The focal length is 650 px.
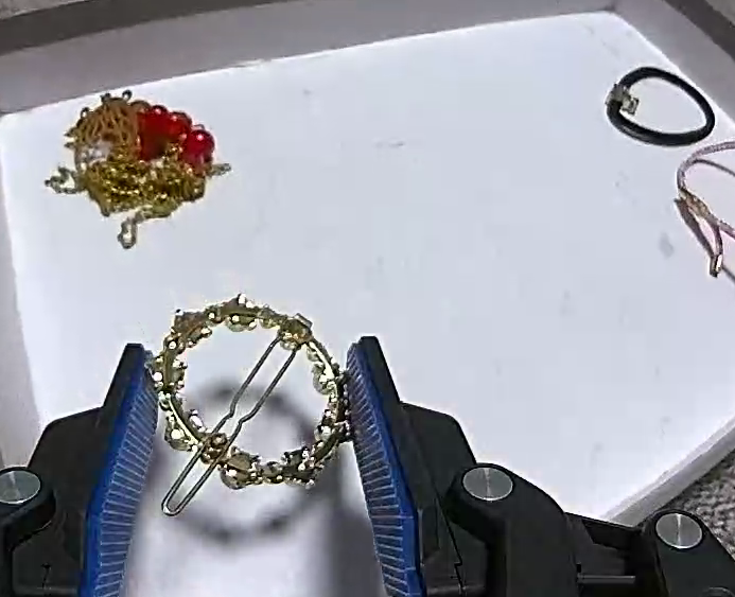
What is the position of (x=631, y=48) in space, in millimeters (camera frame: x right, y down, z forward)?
(126, -109, 269)

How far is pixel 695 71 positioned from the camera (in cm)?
26.0

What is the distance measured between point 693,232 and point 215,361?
0.163m

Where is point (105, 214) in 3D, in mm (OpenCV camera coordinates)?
(-71, -22, 167)

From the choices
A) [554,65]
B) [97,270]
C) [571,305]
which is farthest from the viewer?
[554,65]

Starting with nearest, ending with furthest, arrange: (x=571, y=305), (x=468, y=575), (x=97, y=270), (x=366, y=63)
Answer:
(x=468, y=575)
(x=97, y=270)
(x=571, y=305)
(x=366, y=63)

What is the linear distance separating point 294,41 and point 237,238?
88 millimetres

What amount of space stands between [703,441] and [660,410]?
0.016m

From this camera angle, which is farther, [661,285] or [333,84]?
[333,84]

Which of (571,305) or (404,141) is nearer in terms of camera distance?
(571,305)

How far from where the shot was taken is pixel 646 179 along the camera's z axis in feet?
0.712

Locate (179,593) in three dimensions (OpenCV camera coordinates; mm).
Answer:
(-35, 61, 119)

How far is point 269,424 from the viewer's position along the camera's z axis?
5.62 inches

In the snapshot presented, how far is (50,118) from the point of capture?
184mm

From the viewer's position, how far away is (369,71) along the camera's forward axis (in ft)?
0.736

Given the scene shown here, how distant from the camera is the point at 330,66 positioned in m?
0.222

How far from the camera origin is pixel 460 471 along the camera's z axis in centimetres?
8.7

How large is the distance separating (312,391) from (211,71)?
12.2 centimetres

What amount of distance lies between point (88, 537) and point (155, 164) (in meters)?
0.127

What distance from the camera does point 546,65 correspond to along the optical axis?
0.246 meters

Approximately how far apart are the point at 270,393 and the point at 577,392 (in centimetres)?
7.8

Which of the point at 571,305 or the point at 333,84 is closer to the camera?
the point at 571,305

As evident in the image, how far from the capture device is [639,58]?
0.264 m
